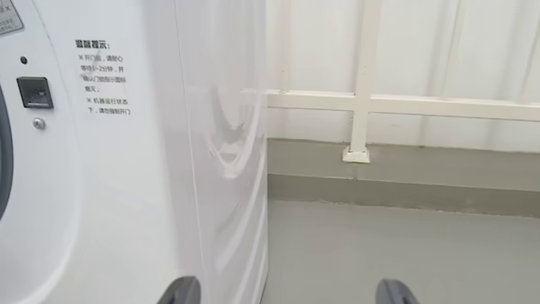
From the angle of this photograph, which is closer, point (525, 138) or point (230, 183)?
point (230, 183)

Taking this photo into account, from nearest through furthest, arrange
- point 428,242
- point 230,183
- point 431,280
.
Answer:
point 230,183
point 431,280
point 428,242

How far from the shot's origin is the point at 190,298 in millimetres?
90

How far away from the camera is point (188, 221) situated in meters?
0.352

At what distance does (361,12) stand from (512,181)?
1.682 feet

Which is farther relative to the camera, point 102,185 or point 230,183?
point 230,183

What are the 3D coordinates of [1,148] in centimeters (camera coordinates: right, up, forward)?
(-20.6, 0.2, 34.2)

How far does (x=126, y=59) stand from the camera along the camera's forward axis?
0.925 ft

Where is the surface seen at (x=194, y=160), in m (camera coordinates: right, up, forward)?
(-0.060, -0.008, 0.355)

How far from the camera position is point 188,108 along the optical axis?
33.9 centimetres

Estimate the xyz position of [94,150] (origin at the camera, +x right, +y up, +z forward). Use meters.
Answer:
(-0.121, 0.000, 0.309)

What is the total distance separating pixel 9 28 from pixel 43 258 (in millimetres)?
187

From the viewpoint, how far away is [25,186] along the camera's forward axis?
1.155 feet

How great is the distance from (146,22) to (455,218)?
890 mm

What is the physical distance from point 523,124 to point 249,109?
2.844 ft

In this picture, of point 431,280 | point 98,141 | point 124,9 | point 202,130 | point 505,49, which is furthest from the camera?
point 505,49

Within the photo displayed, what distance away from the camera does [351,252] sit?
2.865 ft

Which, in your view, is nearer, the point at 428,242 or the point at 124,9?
the point at 124,9

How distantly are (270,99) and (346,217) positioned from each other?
0.326 metres

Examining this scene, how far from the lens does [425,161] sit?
111.2 cm

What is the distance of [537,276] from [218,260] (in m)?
0.674

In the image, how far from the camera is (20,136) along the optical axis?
1.100 ft

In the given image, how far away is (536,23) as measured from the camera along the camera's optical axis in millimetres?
986
